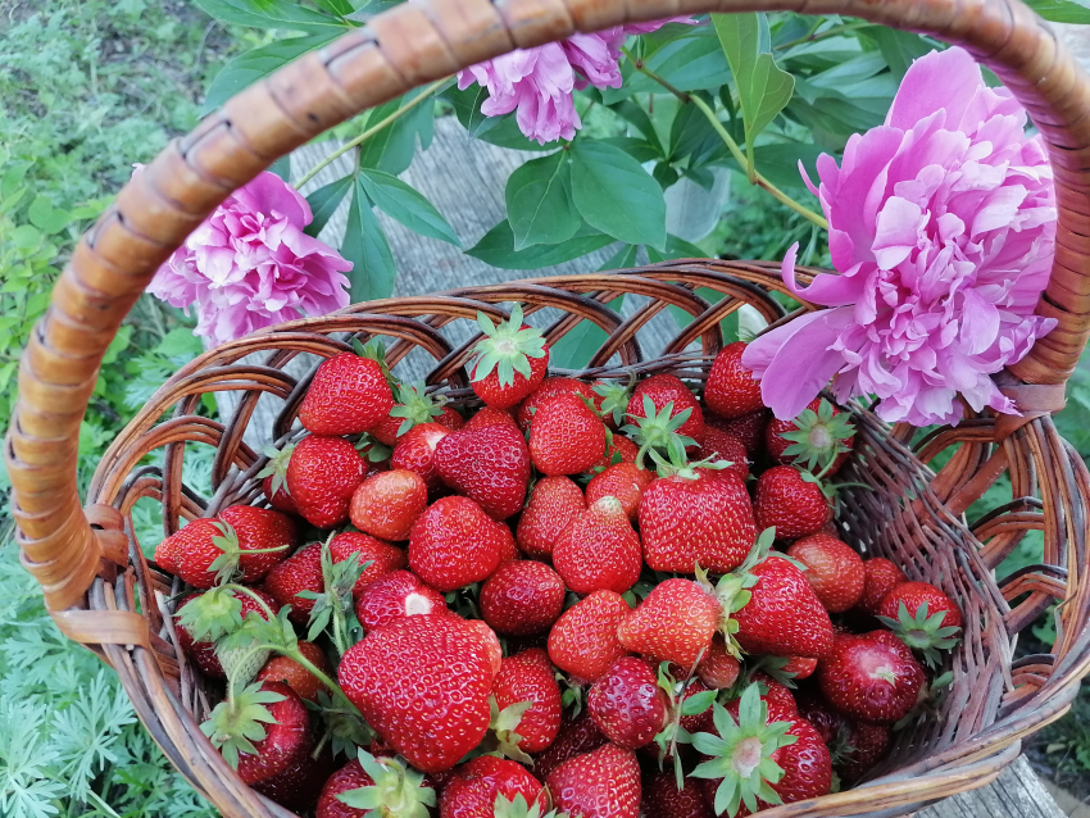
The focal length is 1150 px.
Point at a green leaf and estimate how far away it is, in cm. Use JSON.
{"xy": [537, 253], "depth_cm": 52.4}
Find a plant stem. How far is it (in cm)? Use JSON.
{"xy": [732, 146], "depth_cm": 43.6}
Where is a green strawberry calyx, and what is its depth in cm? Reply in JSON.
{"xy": [240, 722], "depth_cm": 36.5}
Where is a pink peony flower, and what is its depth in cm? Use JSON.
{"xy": [922, 255], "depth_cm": 37.6}
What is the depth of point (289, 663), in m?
0.40
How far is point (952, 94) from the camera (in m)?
0.38
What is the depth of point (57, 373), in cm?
29.8
